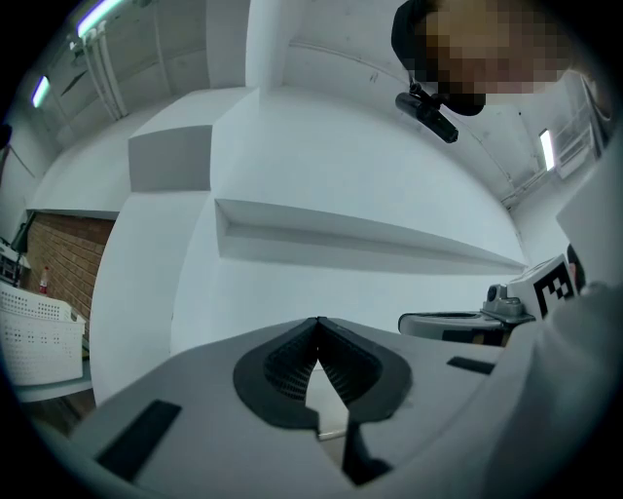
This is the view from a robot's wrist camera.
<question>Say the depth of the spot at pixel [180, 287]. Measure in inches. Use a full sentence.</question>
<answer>The distance from the camera to the spot at pixel [180, 287] is 11.0 inches.</answer>
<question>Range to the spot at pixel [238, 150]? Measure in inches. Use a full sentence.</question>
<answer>The spot at pixel [238, 150] has a depth from the camera of 19.2 inches.</answer>
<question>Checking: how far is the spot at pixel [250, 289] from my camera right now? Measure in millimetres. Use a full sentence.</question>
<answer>Relative to the camera, the spot at pixel [250, 289] sits at a depth of 472 millimetres.</answer>
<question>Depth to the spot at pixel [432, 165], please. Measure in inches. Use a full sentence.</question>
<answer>The camera is separated from the spot at pixel [432, 165] by 35.6 inches.</answer>
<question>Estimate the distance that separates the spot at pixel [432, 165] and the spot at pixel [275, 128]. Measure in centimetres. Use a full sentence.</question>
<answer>Between the spot at pixel [432, 165] and the spot at pixel [275, 128], the distance is 119.3 centimetres.</answer>
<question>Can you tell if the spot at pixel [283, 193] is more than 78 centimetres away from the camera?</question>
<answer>No.</answer>
